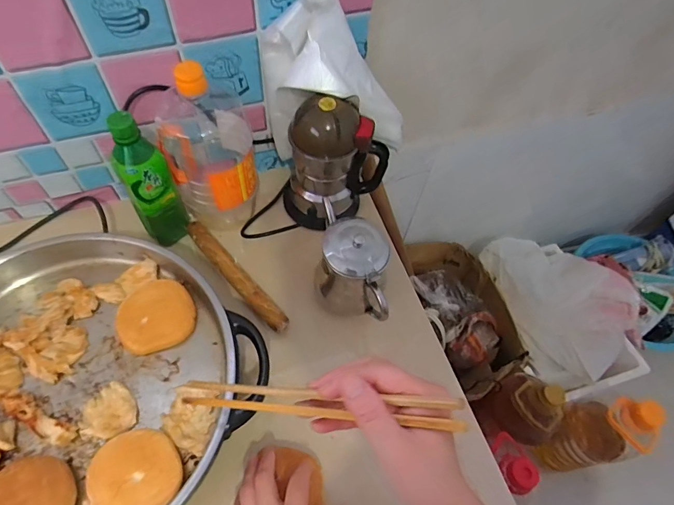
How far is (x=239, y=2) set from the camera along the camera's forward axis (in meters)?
0.502

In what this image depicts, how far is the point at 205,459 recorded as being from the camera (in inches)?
15.06

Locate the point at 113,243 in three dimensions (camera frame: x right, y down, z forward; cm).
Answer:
(-28.5, -1.0, 50.7)

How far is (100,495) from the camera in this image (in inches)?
14.54

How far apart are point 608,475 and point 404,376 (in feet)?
4.827

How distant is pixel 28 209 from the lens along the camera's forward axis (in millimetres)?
625

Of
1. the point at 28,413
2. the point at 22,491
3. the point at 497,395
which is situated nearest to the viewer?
the point at 22,491

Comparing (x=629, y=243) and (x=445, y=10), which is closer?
(x=445, y=10)

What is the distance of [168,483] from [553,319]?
3.483ft

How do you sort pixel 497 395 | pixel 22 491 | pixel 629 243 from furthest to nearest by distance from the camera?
pixel 629 243
pixel 497 395
pixel 22 491

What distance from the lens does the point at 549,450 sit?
43.07 inches

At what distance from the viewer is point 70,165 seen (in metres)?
0.590

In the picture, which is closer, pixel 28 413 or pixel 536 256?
pixel 28 413

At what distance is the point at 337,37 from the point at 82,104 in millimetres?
337

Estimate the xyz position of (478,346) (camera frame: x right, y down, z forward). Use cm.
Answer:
(35.5, 24.1, 106.0)

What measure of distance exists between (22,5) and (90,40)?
2.58 inches

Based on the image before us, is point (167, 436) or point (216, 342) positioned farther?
point (216, 342)

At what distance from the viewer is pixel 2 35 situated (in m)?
0.437

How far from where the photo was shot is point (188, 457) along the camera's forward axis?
1.328 feet

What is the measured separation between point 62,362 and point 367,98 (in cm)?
51.7

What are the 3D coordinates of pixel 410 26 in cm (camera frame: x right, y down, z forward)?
(10.6, -33.3, 65.5)

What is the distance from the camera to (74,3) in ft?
1.435

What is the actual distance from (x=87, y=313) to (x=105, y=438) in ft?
0.519
